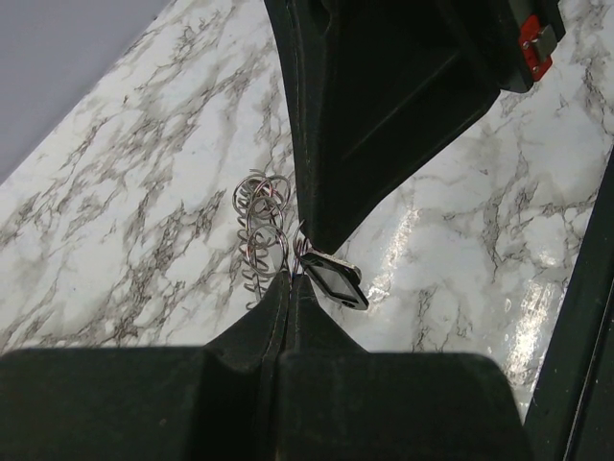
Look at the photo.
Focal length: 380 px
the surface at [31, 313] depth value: 43.9 cm
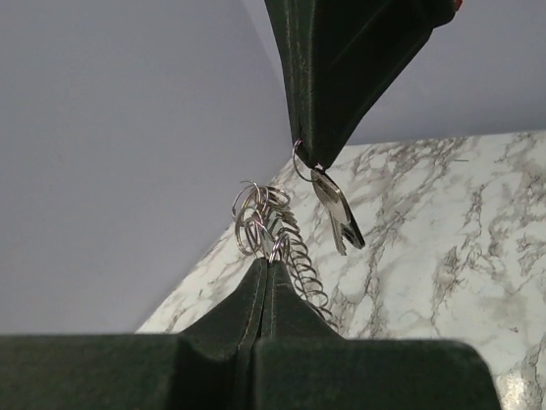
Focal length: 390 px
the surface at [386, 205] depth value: 68.9 cm
